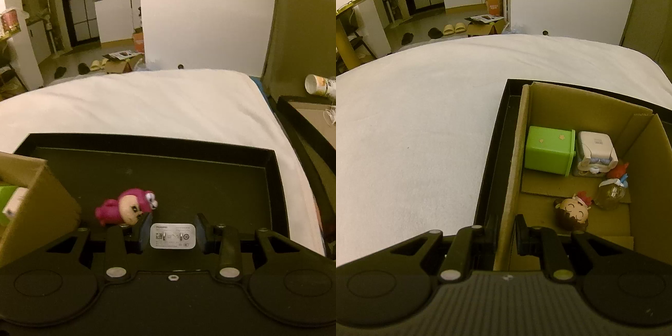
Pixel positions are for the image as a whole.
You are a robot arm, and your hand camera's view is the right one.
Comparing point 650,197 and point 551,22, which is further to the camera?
point 551,22

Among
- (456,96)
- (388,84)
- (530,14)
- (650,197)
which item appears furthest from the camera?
(530,14)

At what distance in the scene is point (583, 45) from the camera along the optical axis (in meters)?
0.413

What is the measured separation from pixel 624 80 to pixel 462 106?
1.164 ft

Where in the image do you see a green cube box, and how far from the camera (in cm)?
(548, 153), 18.4 cm

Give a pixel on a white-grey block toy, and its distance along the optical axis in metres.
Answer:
(595, 153), 0.188 metres

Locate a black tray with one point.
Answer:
(494, 145)

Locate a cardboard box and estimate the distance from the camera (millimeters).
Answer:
(669, 197), 129 millimeters

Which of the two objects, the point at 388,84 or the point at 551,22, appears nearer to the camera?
the point at 388,84

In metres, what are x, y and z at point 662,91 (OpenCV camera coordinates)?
(0.388, -0.192, 0.326)

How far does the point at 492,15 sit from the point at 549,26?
0.459 meters

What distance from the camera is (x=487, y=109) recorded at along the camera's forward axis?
0.300 metres

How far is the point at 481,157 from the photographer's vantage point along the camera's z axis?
255 millimetres

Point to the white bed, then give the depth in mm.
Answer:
[407,129], 291 mm

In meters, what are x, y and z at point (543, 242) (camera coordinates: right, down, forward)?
(0.018, 0.034, 0.083)

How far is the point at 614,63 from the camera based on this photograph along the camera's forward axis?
0.372 m

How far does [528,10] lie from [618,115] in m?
1.372

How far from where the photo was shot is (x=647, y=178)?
168 millimetres

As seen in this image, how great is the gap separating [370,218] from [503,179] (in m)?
0.198

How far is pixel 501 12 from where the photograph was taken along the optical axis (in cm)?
142.7

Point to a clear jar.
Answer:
[610, 195]

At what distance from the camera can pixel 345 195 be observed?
0.237 m

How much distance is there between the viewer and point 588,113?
18.7cm
